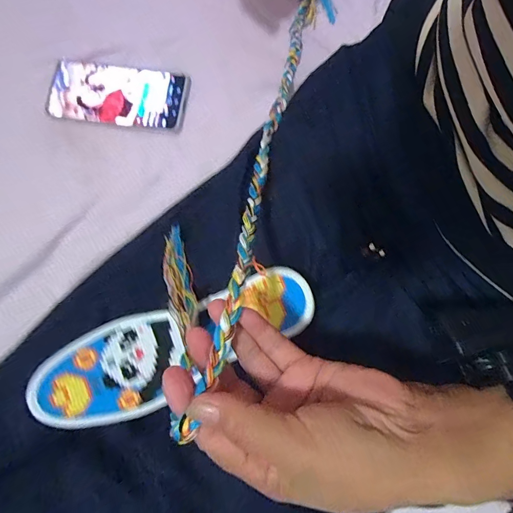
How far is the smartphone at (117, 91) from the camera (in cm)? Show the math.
Edges: (50, 88), (185, 105)
True size across the line of sight ~ 16.6 cm
Size in the image = sqrt((185 - 50)**2 + (105 - 88)**2) = 136 px
Focal length ~ 350 px
Depth = focal length * true size / size in the image = 350 * 16.6 / 136 = 42.7 cm
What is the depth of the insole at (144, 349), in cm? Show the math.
Edges: (32, 417), (305, 279)
True size across the line of sight ~ 24.7 cm
Size in the image = sqrt((305 - 32)**2 + (417 - 279)**2) = 306 px
Depth = focal length * true size / size in the image = 350 * 24.7 / 306 = 28.3 cm
